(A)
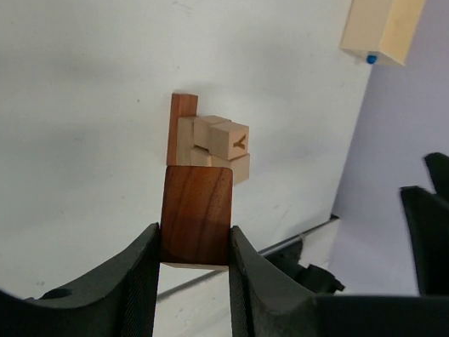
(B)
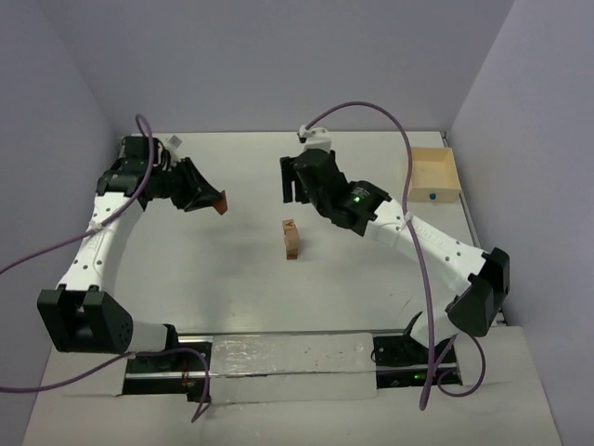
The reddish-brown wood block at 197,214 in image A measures 1 in across.
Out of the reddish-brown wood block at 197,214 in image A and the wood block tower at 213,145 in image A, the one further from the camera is the wood block tower.
